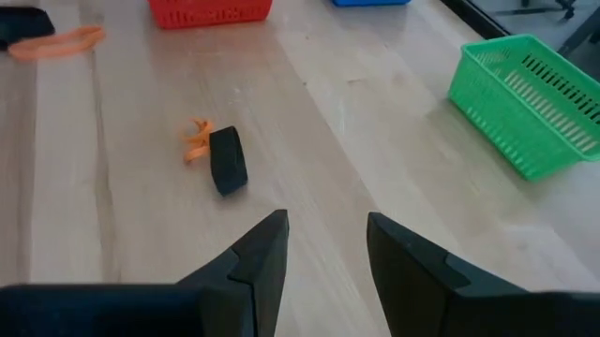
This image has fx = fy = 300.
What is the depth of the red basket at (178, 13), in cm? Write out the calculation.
Real size ≈ 12.6 cm
Edge pixels: (153, 14), (267, 14)
Size in pixels = 267 − 153 = 114 px
Depth = focal length × real size ÷ size in pixels = 300 × 12.6 ÷ 114 = 33.2 cm
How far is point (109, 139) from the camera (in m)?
0.243
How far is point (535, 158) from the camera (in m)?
0.269
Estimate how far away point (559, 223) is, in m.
0.266
